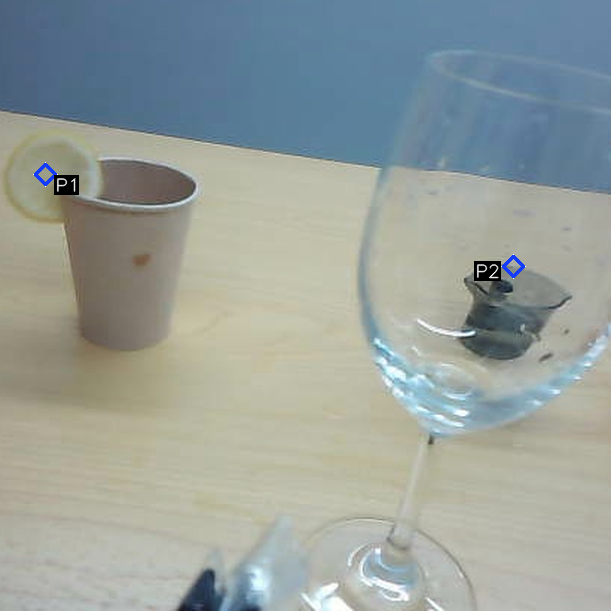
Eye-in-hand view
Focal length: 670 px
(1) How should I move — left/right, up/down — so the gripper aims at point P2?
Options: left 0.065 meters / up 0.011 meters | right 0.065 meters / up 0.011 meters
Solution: right 0.065 meters / up 0.011 meters
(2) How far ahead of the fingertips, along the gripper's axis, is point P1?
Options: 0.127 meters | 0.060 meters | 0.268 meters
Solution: 0.268 meters
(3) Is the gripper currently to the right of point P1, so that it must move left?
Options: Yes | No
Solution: Yes
